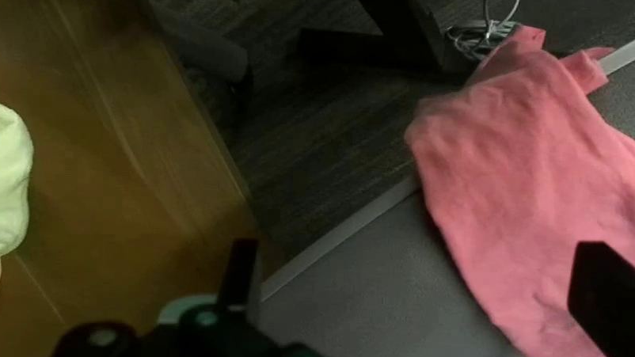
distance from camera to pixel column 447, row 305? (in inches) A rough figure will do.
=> 11 in.
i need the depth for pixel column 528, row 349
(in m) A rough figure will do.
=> 0.29 m.
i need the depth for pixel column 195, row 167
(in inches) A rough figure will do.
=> 29 in.
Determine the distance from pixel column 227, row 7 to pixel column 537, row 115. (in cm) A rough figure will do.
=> 142 cm.
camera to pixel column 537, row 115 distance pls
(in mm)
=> 250 mm.
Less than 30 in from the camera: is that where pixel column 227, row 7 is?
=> No.
